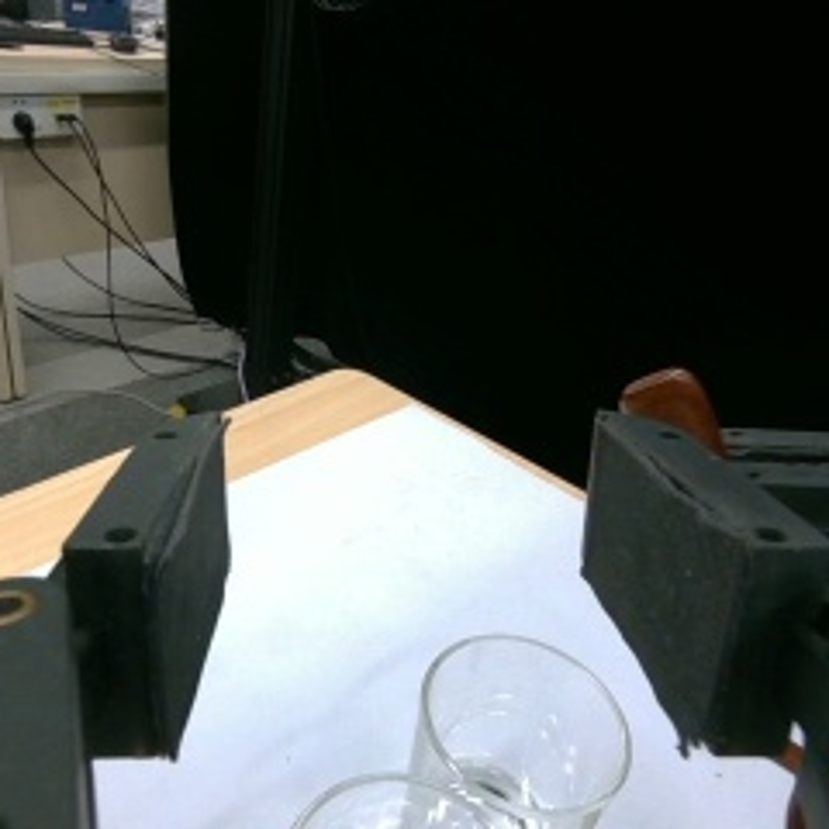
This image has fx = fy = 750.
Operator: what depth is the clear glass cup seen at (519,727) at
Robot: Approximately 30 centimetres
